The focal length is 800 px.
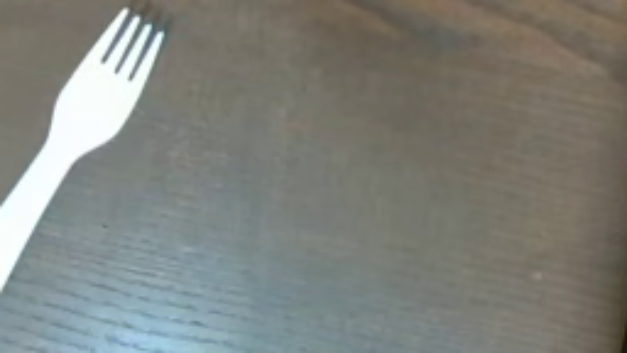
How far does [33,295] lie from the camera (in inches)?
12.15

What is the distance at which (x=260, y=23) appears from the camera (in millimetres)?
309

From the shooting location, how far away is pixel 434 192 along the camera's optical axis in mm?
317

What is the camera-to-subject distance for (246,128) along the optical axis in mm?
311

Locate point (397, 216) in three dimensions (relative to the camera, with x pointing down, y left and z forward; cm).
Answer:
(1.6, -3.3, 31.7)

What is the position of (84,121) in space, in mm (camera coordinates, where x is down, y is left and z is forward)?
(-21, 87, 304)

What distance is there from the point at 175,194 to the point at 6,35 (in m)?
0.089

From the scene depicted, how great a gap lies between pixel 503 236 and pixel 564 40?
0.082m

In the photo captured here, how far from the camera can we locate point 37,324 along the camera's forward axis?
30.9cm

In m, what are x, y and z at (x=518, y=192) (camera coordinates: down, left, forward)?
(0.006, -0.082, 0.319)

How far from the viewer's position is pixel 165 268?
1.022 feet

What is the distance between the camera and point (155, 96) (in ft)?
1.011

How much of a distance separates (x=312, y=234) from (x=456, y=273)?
6.0cm

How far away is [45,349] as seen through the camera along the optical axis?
310 millimetres

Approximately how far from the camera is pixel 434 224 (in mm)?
318

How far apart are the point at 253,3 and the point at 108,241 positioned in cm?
10.8

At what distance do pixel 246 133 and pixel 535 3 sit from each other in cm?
12.7

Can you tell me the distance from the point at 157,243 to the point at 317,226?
0.062 metres
